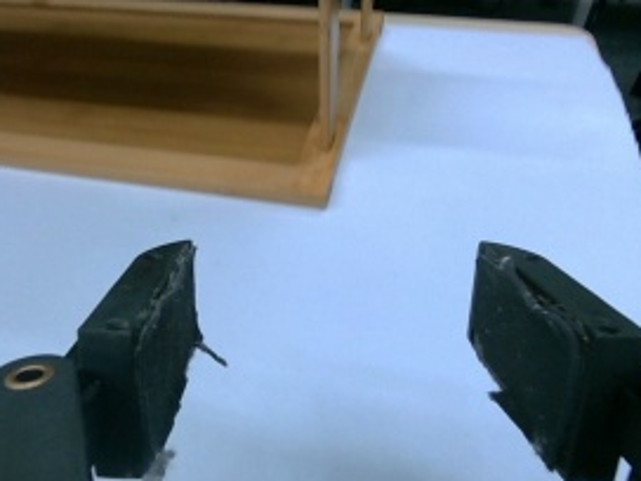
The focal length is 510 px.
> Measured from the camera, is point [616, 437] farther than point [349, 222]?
no
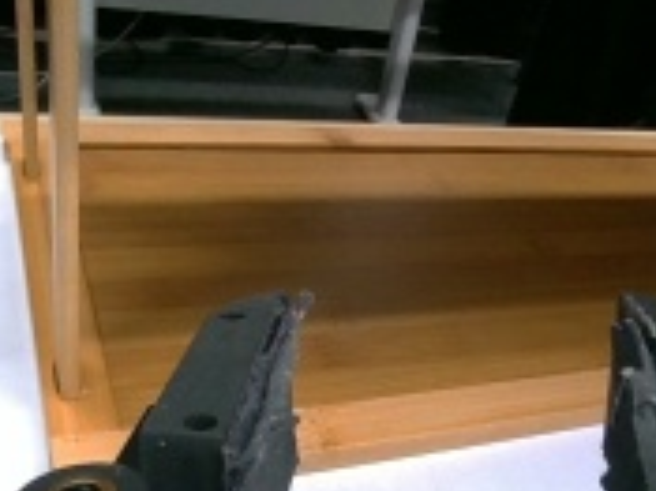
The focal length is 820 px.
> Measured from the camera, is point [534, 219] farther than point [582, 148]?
no
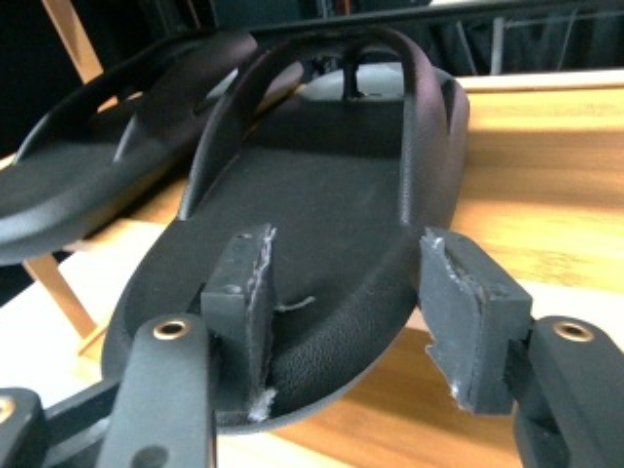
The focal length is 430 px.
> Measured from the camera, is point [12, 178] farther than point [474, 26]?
no
